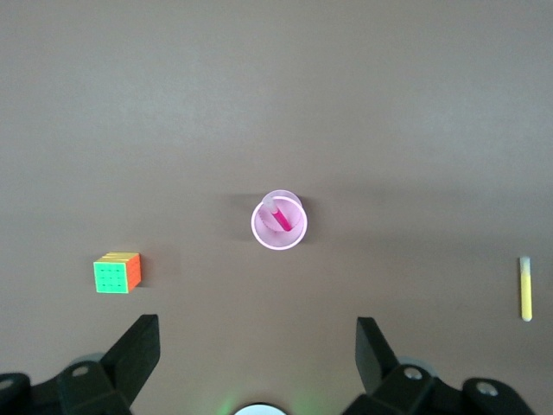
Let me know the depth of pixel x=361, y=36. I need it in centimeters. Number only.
57.6
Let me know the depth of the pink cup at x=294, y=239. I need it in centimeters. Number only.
56.2
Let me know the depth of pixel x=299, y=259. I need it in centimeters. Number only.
65.6
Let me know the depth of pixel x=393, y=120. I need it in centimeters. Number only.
60.1
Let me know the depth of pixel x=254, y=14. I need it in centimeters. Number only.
57.6
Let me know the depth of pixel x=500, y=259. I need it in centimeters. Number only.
64.3
